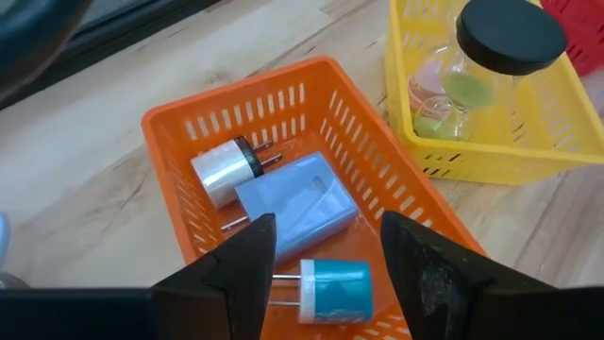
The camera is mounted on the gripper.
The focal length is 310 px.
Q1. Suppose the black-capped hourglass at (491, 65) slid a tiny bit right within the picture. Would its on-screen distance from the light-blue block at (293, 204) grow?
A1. Yes.

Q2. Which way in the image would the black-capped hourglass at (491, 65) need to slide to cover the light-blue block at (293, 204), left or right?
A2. Left.

